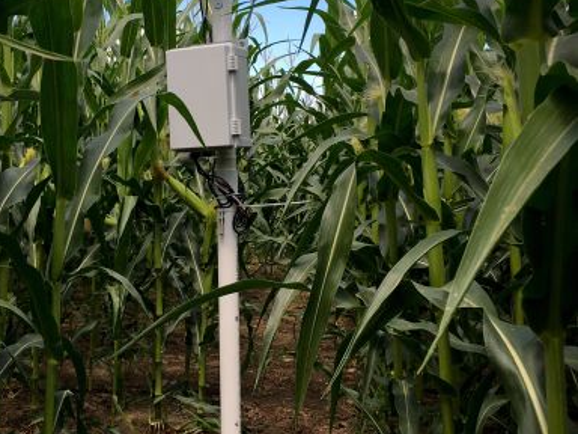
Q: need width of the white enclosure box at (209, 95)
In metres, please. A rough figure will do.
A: Around 0.2m.
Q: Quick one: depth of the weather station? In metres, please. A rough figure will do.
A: Around 3.0m.
